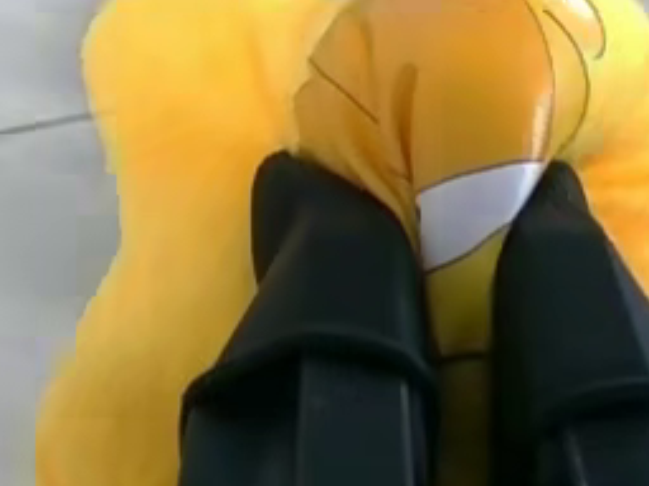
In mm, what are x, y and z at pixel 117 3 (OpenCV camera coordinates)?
(-27, -32, 131)

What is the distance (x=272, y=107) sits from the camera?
0.377ft

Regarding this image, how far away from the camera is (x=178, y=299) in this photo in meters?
0.104

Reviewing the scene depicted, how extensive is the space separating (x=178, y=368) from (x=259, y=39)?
0.148 ft

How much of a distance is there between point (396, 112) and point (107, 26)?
0.062 m

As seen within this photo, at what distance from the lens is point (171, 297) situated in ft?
0.345

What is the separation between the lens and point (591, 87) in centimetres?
8.9

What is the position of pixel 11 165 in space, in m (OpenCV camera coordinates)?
(-0.090, -0.023, 0.291)

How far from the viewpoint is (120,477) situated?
0.095 meters

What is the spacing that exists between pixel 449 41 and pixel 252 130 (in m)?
0.039

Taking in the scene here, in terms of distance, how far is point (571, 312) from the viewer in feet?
0.220

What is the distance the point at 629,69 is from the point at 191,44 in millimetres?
56

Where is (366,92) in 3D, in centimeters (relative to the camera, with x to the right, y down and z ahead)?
(0.4, -1.3, 8.3)

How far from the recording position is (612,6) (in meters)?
0.098

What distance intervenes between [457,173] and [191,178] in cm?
4.5

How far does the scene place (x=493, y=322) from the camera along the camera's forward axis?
0.073 meters

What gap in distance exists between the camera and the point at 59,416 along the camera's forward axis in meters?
0.101
